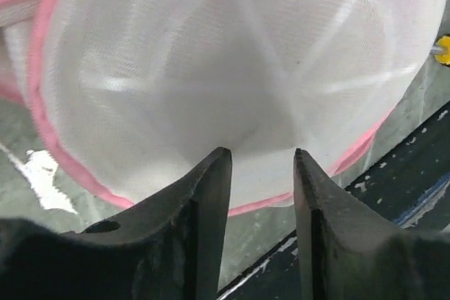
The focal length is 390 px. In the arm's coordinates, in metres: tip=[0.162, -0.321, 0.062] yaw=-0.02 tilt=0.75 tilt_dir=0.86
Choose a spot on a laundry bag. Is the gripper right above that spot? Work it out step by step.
Laundry bag: pixel (231, 29)
Spot straight below the gripper: (257, 152)
Offset right in the picture ≈ -0.014 m
Offset up in the picture ≈ 0.050 m
Picture right, in the arm's axes = (cos(yaw), sin(yaw)) = (cos(-0.02), sin(-0.02)) = (1.000, -0.020)
Picture up, in the arm's axes = (-sin(yaw), cos(yaw)) = (0.020, 1.000)
Move = offset right × picture right + offset up × picture up = -0.014 × (1.000, -0.020) + 0.050 × (0.020, 1.000) = (-0.013, 0.050) m
Goal = tip + move = (0.162, -0.321) + (-0.013, 0.050) = (0.149, -0.271) m
Distance to move = √((-0.013)² + 0.050²) = 0.052 m
Lined up (within 0.02 m)? 0.052 ≥ 0.02, so no
